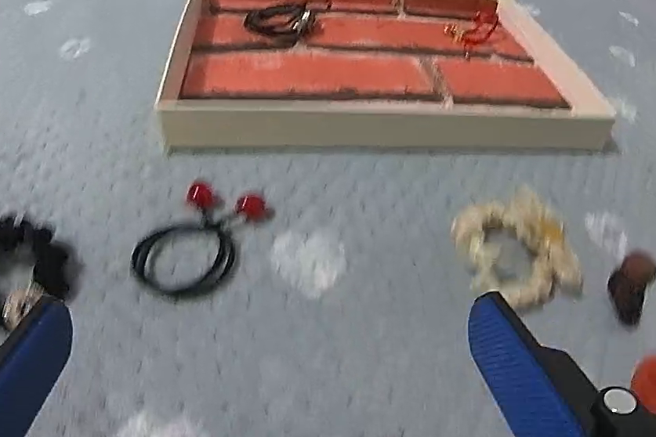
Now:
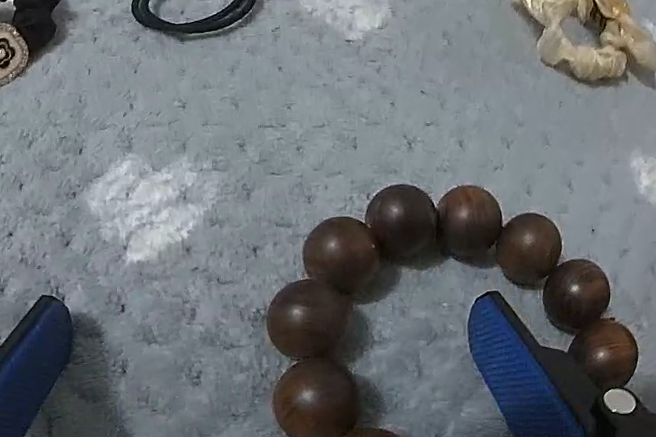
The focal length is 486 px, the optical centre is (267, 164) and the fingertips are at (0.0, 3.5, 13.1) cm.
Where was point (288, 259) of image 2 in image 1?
out of view
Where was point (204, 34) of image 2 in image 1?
[191, 296]
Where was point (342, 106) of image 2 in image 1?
[299, 370]
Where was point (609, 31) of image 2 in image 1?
[539, 261]
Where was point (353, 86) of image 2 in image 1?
[309, 350]
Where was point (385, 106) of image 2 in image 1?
[333, 367]
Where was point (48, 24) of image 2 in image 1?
[63, 284]
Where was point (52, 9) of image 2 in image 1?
[63, 264]
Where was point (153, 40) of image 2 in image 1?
[151, 300]
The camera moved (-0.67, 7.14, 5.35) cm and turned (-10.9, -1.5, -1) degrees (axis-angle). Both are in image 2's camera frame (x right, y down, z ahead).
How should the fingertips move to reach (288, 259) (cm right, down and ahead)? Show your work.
Match in image 1: out of view, so can't triangulate
Depth ≈ 12.7 cm
Right of the camera = (x - centre x) · depth / focal length = (288 - 267) · 12.7 / 486 = 0.5 cm
Down from the camera = (y - centre y) · depth / focal length = (259 - 164) · 12.7 / 486 = 2.5 cm
Offset = (right, down, depth) - fingertips = (0.5, 2.5, 12.7) - (0.0, 3.5, 13.1) = (0.5, -1.0, -0.4) cm
Would closing now pinch that exact spot? maybe
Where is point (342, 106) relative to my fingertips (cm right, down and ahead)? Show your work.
Match in image 1: (299, 370)
Lens distortion: too large to triangulate
Depth ≈ 16.3 cm
Right of the camera = (x - centre x) · depth / focal length = (342 - 267) · 16.3 / 486 = 2.5 cm
Down from the camera = (y - centre y) · depth / focal length = (106 - 164) · 16.3 / 486 = -1.9 cm
Offset = (right, down, depth) - fingertips = (2.5, -1.9, 16.3) - (0.0, 3.5, 13.1) = (2.5, -5.4, 3.2) cm
Would closing now pinch that exact spot? no
